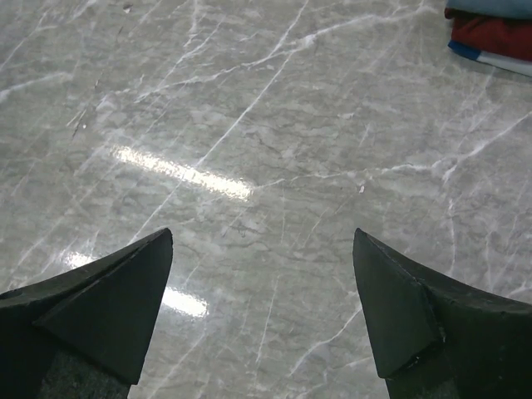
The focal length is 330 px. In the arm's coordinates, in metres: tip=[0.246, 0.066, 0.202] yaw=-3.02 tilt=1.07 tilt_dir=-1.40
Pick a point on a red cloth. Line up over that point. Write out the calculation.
Red cloth: pixel (501, 36)
Spot straight below the gripper: (288, 251)
Offset right in the image ≈ 0.210 m
Offset up in the image ≈ 0.200 m
Image right, in the arm's axes = (cos(yaw), sin(yaw)) = (cos(-3.02), sin(-3.02)) = (-0.993, -0.121)
Image up, in the arm's axes = (-sin(yaw), cos(yaw)) = (0.121, -0.993)
Move = offset right × image right + offset up × image up = 0.210 × (-0.993, -0.121) + 0.200 × (0.121, -0.993) = (-0.184, -0.224) m
Target = tip + move = (0.246, 0.066) + (-0.184, -0.224) = (0.062, -0.158) m
Length of the move = √((-0.184)² + (-0.224)²) = 0.290 m
Already lined up (within 0.02 m)? 0.290 ≥ 0.02, so no
